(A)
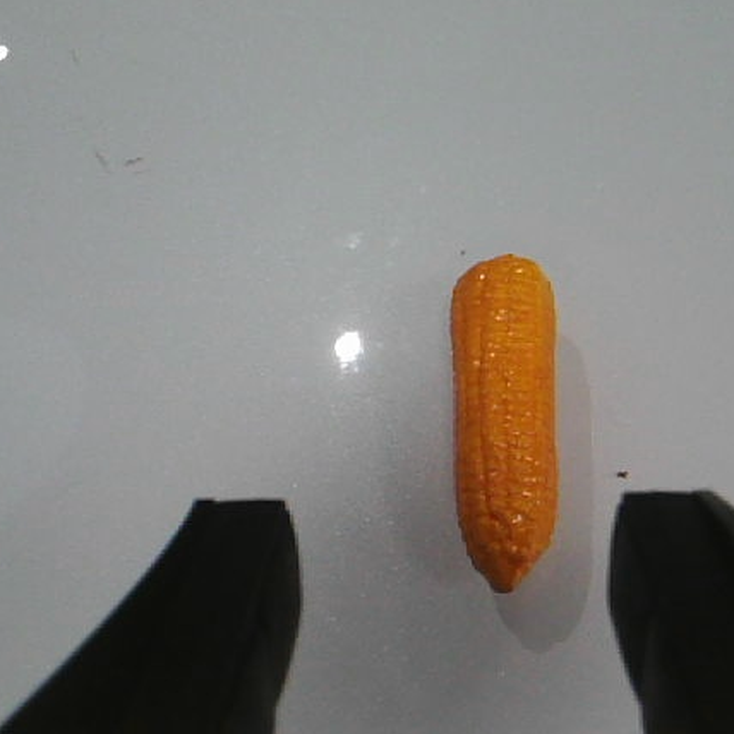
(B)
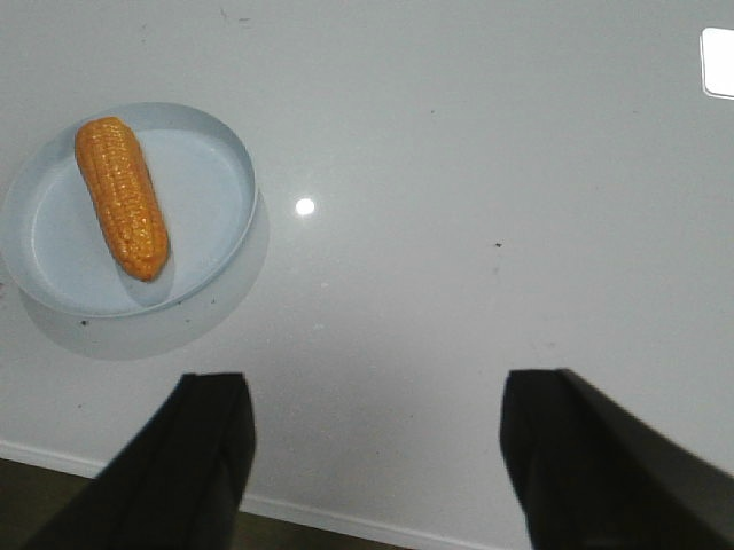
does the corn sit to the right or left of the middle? left
